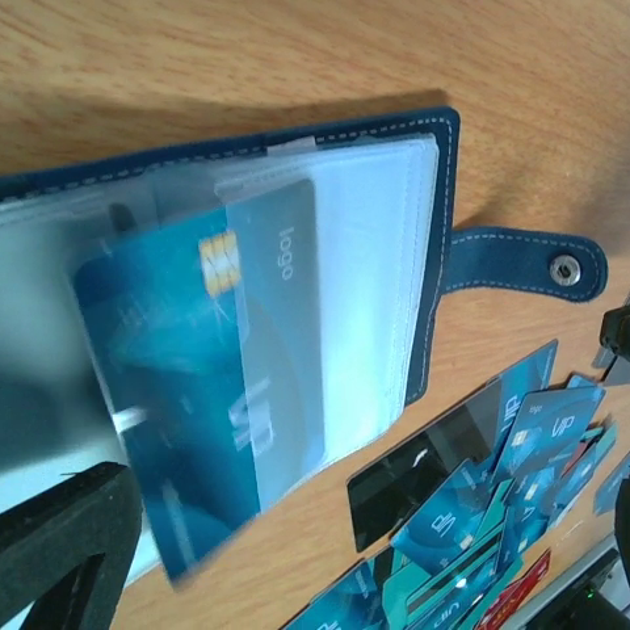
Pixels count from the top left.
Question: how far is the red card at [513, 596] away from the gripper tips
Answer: 41.3cm

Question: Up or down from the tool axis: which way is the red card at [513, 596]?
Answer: down

